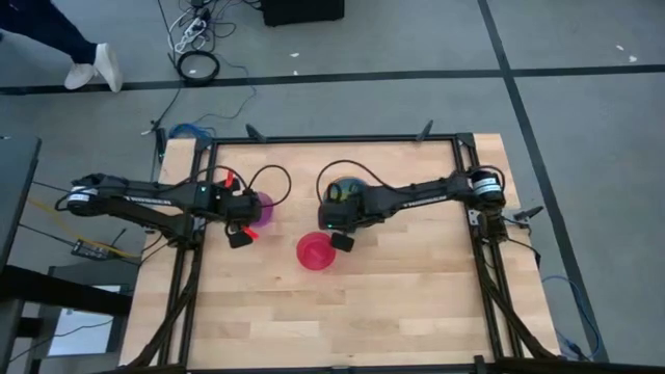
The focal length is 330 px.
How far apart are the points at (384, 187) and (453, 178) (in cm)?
14.1
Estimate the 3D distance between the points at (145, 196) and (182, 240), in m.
0.26
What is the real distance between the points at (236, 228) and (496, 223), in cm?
68.9
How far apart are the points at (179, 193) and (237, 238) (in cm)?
21.8
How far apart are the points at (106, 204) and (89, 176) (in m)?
0.08
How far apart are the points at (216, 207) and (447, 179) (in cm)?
52.3
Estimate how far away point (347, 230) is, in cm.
87.7
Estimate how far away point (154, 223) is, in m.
0.84
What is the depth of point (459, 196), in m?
0.68
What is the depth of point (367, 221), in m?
0.72
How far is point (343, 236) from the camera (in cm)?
86.7
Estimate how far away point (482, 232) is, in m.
0.90
